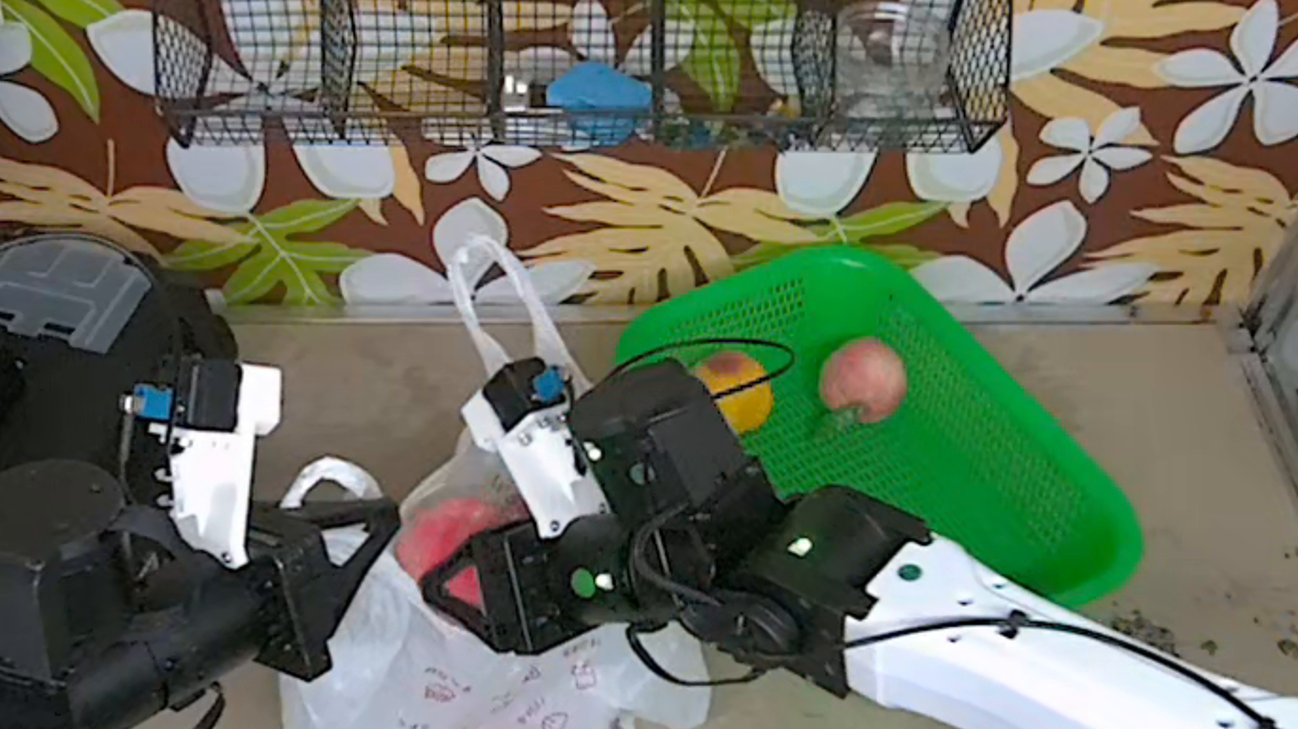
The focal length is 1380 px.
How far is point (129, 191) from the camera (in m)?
1.17
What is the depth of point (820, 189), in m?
1.17
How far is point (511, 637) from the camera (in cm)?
70.2
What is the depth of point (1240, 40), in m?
1.06
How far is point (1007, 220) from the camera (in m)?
1.20
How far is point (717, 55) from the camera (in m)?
1.02
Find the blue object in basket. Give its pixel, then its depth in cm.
(599, 102), 96.2 cm
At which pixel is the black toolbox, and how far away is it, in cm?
(48, 344), 96.9 cm
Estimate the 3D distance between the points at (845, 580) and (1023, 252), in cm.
74.0
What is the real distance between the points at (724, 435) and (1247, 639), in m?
0.62
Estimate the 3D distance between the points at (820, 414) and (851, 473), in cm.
5.6
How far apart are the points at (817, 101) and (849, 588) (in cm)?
51.2
